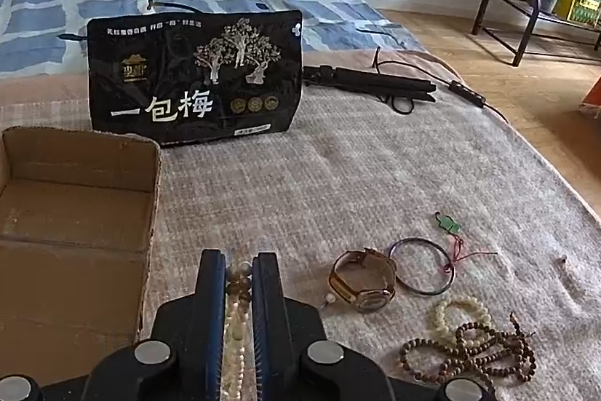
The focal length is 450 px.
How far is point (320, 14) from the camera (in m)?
0.963
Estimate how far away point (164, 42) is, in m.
0.445
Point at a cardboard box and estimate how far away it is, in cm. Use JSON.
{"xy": [28, 274], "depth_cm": 33.8}
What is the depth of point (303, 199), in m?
0.459
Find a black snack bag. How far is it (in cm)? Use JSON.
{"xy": [166, 77], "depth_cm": 45.9}
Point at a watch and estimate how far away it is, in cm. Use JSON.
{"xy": [372, 297], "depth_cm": 34.9}
